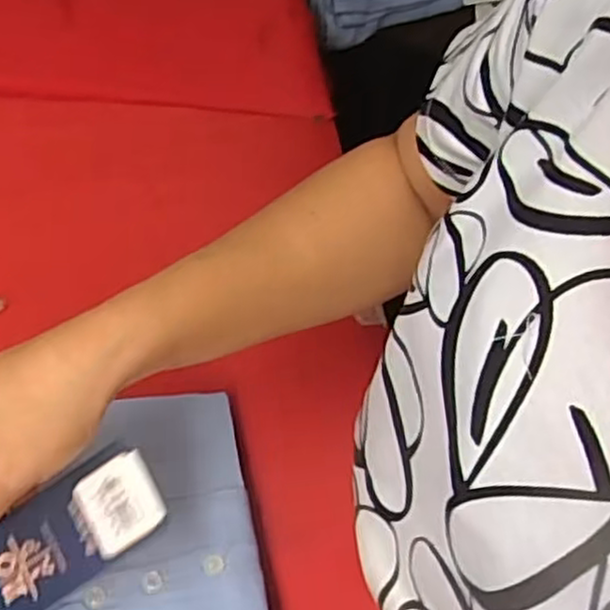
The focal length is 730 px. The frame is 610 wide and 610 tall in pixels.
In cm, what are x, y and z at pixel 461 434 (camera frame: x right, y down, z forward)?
(5.8, 4.8, 27.8)

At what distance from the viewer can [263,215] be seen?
0.376 metres

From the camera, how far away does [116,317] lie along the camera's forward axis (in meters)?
0.326

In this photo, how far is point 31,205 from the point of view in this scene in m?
0.527

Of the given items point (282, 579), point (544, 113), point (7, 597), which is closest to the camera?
point (544, 113)

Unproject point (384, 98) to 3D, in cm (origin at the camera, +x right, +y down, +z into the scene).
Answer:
(9.5, -24.7, 86.1)

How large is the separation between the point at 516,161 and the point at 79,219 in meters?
0.350

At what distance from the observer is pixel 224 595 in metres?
0.380

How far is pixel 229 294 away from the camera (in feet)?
1.135

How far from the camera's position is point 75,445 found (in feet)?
1.031

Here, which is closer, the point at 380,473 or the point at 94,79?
the point at 380,473

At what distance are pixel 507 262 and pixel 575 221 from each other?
0.028 m

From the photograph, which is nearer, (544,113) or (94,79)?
(544,113)

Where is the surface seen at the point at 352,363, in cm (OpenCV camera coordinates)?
(3.1, 3.7, 47.5)

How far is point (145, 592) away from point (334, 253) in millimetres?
193

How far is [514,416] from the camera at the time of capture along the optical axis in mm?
260

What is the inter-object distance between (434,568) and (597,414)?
106 mm

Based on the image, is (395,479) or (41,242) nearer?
(395,479)

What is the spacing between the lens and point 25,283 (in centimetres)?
49.7

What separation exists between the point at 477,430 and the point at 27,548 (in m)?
0.211

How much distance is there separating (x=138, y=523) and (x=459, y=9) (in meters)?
0.716

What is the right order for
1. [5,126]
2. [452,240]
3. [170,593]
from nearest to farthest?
[452,240] < [170,593] < [5,126]

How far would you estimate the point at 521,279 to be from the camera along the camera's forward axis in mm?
253
